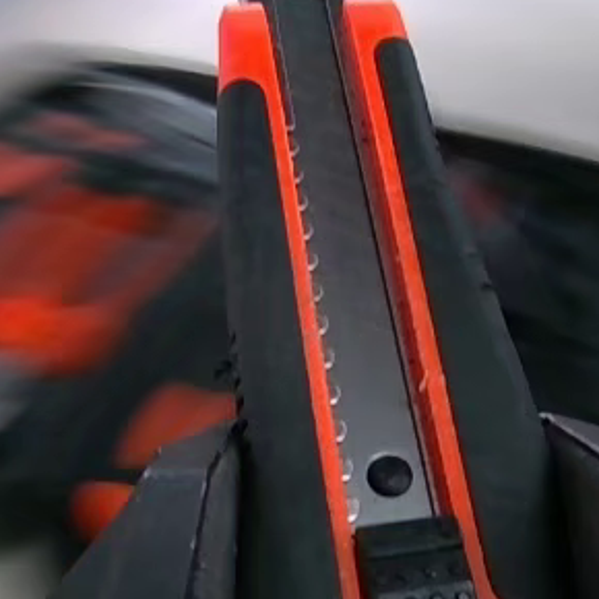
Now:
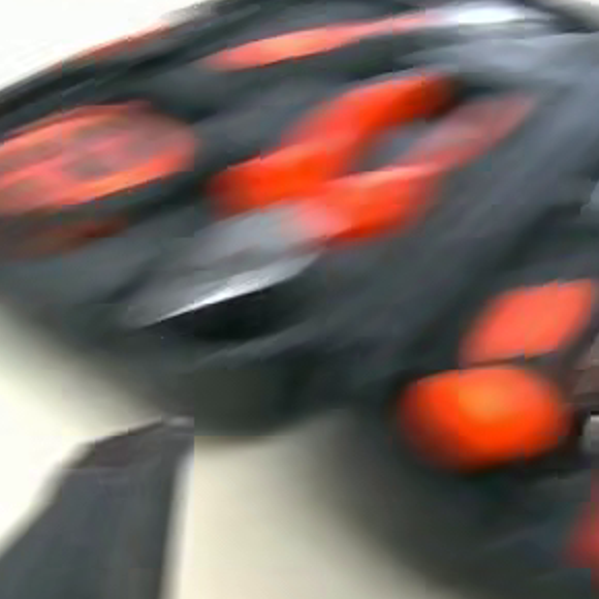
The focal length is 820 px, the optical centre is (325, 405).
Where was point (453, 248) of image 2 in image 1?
[131, 383]
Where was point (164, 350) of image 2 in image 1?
out of view
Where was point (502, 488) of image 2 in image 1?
hidden
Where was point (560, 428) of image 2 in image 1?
hidden
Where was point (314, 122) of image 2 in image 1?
[19, 262]
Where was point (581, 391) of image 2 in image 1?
hidden
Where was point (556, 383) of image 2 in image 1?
hidden
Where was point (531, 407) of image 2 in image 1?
hidden
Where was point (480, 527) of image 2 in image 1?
out of view
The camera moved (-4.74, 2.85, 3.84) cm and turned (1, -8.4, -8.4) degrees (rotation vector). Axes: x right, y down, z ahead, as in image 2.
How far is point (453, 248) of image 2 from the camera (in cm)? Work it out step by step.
Same point in image 1: (131, 383)
Lens distortion: small
Corrected for the turn = (131, 383) rotated by (-1, 8.4, 8.4) degrees = (258, 379)
Parallax in x = 258 - 453 = -195 px
Pixels from centre = 258 - 325 = -67 px
Depth = (focal length × move right - pixels from centre × move ahead) / parallax = (820 × (-4.74) - (-67) × 3.84) / (-195) = (-3886.8 - (-257.28)) / (-195) = -3629.52 / (-195) = 18.6 cm
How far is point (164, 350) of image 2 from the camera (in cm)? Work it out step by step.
Same point in image 1: out of view, so can't triangulate
Depth by eye ≈ 16.6 cm
